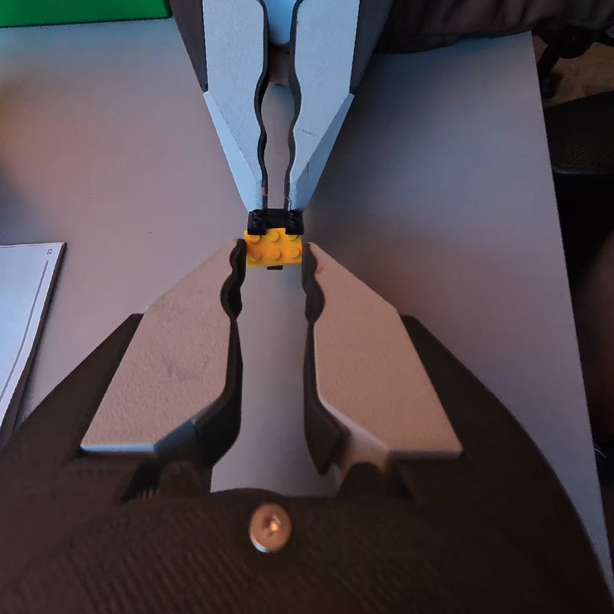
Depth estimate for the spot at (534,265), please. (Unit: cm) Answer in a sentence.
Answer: In this image, the depth of the spot at (534,265) is roughly 19.3 cm.
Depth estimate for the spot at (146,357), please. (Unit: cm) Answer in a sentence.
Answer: In this image, the depth of the spot at (146,357) is roughly 8.0 cm.
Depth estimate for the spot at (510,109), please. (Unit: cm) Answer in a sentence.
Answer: In this image, the depth of the spot at (510,109) is roughly 23.1 cm.
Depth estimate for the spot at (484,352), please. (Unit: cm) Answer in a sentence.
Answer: In this image, the depth of the spot at (484,352) is roughly 17.7 cm.
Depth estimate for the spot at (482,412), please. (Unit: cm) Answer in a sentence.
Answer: In this image, the depth of the spot at (482,412) is roughly 7.5 cm.
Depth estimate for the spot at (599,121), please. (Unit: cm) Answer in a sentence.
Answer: In this image, the depth of the spot at (599,121) is roughly 28.7 cm.
